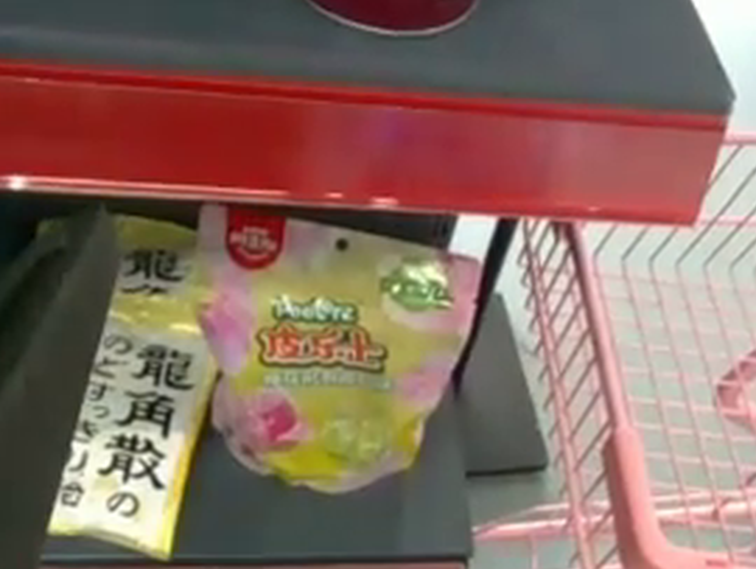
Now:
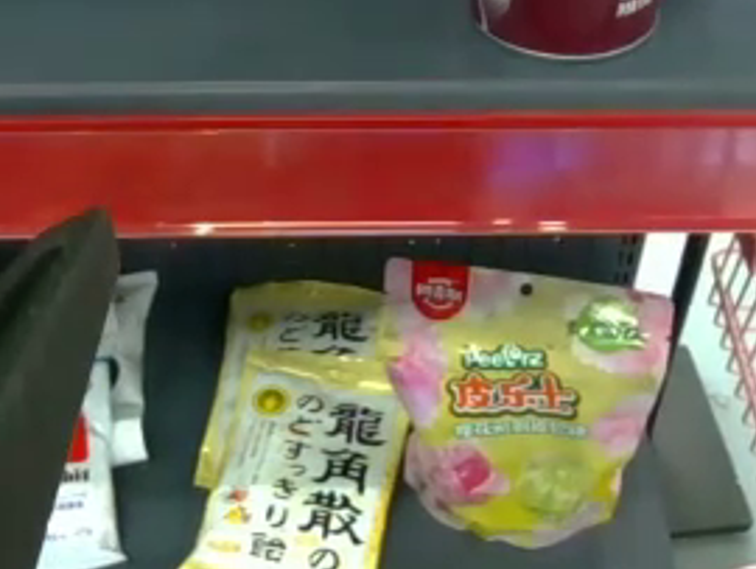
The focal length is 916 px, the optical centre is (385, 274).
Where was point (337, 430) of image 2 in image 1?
[144, 372]
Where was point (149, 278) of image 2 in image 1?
out of view
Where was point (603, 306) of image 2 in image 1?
[415, 266]
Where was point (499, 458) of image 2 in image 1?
[306, 407]
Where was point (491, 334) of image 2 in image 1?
[304, 287]
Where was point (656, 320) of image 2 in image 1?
[464, 283]
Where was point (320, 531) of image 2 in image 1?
[121, 474]
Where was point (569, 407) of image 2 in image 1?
[377, 362]
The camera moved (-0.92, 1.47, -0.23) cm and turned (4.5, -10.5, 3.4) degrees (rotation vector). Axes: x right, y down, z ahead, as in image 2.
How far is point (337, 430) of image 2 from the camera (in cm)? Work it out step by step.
Match in image 1: (144, 372)
Lens distortion: small
Without the rotation = (144, 372) rotated by (-4.5, 10.5, -3.4) degrees = (323, 451)
Parallax in y = 451 − 430 = 21 px
Pixels from centre = 451 − 274 = 177 px
Depth = (focal length × move down − pixels from centre × move ahead) / parallax = (916 × 1.47 − 177 × (-0.23)) / 21 = (1346.52 − (-40.71)) / 21 = 1387.23 / 21 = 66.1 cm
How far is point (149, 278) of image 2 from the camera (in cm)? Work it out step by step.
Match in image 1: out of view, so can't triangulate
Estimated depth ≈ 77.7 cm
